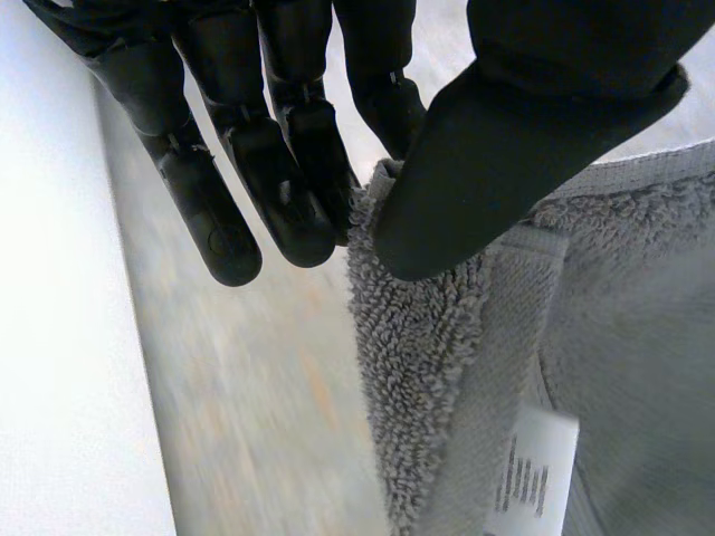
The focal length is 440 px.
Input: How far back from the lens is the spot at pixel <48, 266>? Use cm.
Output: about 52.1 centimeters
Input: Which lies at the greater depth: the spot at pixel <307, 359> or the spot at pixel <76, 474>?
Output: the spot at pixel <307, 359>
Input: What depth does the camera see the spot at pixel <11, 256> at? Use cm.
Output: about 47.3 centimeters
